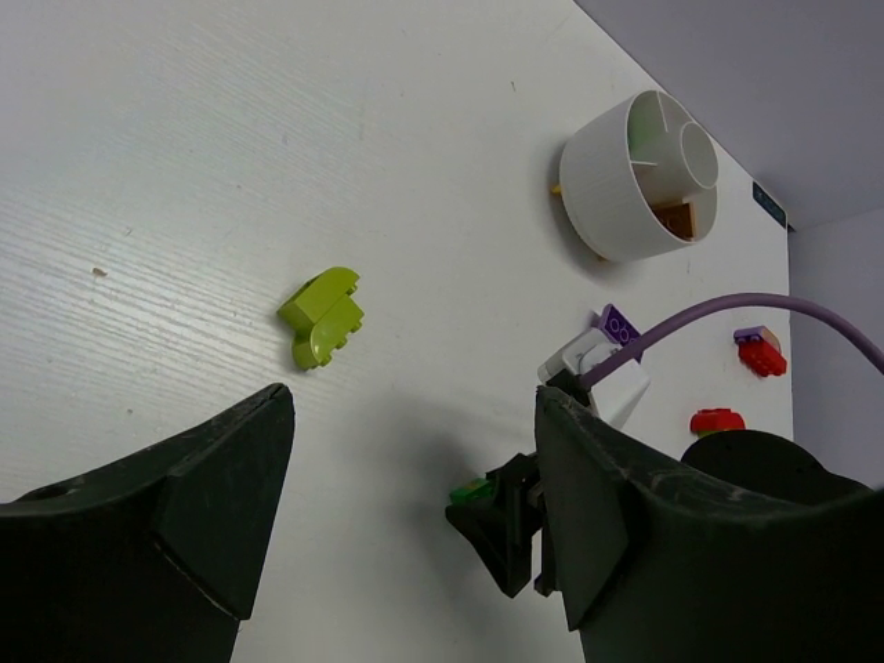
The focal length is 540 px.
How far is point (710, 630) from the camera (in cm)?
6.0
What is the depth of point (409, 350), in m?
0.411
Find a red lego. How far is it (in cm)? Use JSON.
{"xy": [760, 355], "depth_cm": 69.0}
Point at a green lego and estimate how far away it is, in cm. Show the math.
Pixel: (321, 311)
Endpoints: (291, 347), (356, 283)
Span in the image = √((356 - 291)² + (347 - 283)²) = 91 px
Real span ≈ 5.9 cm
Depth = focal length · real span / span in the image = 540 · 5.9 / 91 = 35.0 cm
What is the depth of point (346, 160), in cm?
40.5
